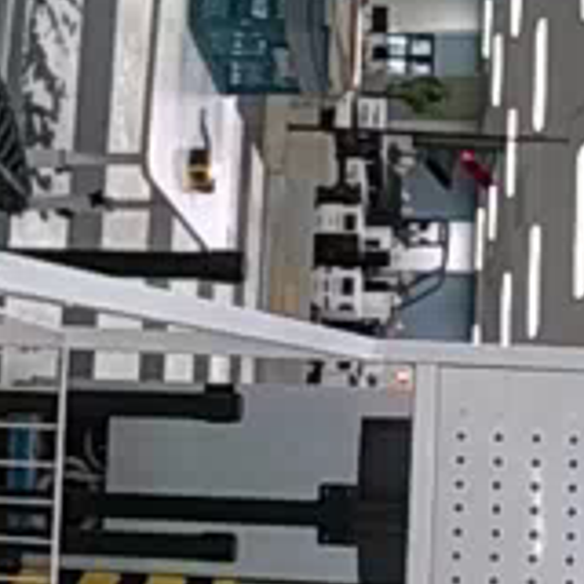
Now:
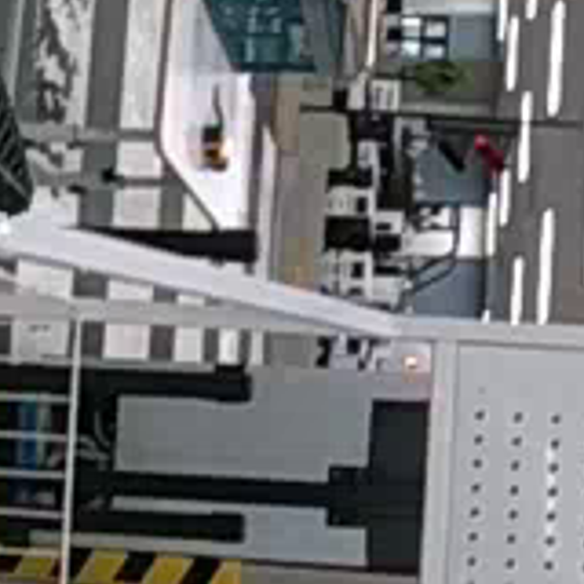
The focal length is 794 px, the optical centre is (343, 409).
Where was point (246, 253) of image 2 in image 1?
[235, 273]
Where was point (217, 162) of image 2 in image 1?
[204, 184]
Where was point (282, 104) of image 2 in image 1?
[270, 124]
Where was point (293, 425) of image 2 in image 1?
[284, 443]
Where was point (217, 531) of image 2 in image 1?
[209, 550]
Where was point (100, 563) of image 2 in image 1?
out of view
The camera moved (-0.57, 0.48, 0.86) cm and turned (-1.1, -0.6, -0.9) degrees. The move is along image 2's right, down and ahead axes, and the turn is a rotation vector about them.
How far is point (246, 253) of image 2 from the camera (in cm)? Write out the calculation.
In image 1: (235, 273)
Lens distortion: small
With the camera's turn undone = (235, 273) rotated by (1.1, 0.6, 0.9) degrees = (245, 256)
Disparity in y = 256 - 253 = 3 px, too small to triangulate
Estimated depth ≈ 172.6 cm
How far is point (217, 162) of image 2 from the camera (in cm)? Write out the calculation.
In image 1: (204, 184)
Lens distortion: small
With the camera's turn undone = (204, 184) rotated by (1.1, 0.6, 0.9) degrees = (215, 166)
Disparity in y = 166 - 162 = 4 px, too small to triangulate
Estimated depth ≈ 165.1 cm
